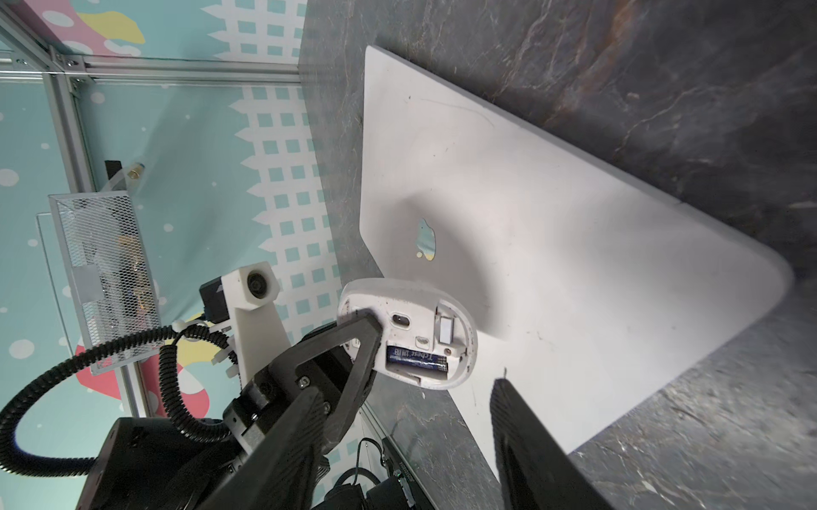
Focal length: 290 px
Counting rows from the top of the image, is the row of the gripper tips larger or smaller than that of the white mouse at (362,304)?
larger
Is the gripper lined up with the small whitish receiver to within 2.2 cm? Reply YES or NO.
NO
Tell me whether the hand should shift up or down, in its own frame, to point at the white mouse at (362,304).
down
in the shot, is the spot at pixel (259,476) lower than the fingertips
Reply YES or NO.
YES
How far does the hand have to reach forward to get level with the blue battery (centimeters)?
7
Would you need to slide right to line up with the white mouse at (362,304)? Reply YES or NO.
NO
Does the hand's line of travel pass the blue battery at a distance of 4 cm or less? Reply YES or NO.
NO
